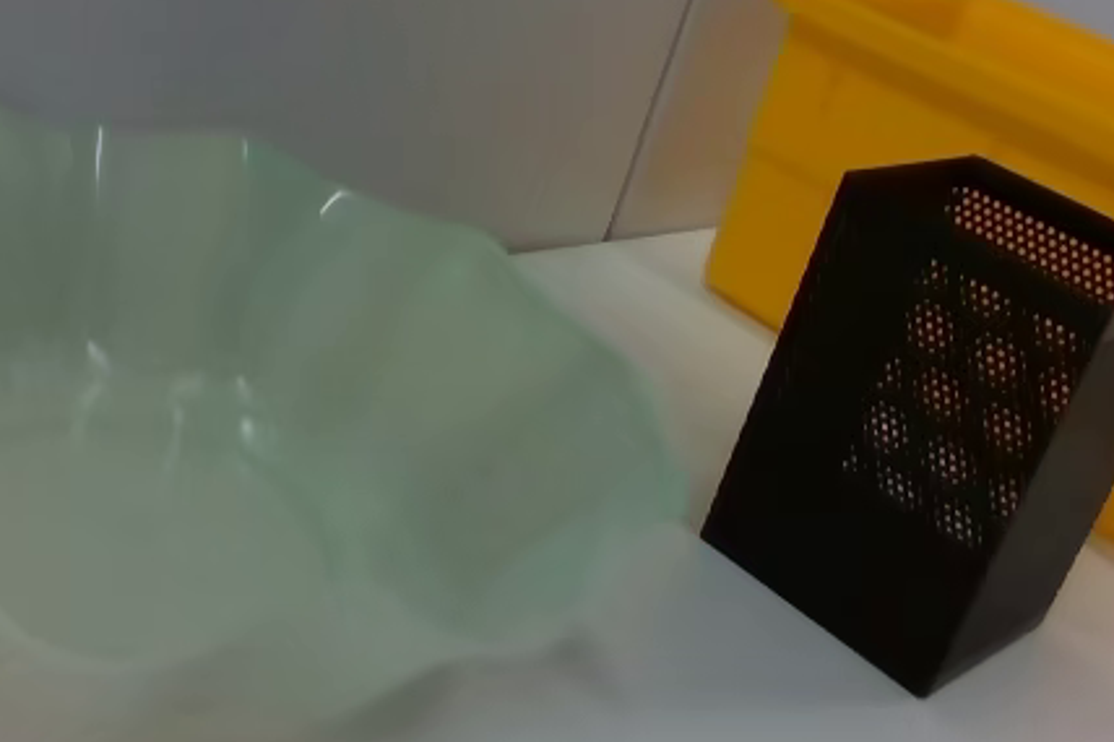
the pen holder, width
A rough figure will do. Use a full sentence. The pen holder has a width of 9 cm.
Does the trash can measure wider than 5 cm across? Yes.
What's the camera depth reading for the trash can? A rough figure will do. Use a full sentence. The depth of the trash can is 42 cm.
Camera-to-fruit plate range? A rough figure will do. Use a full sentence. Seen from the camera, the fruit plate lies at a depth of 37 cm.
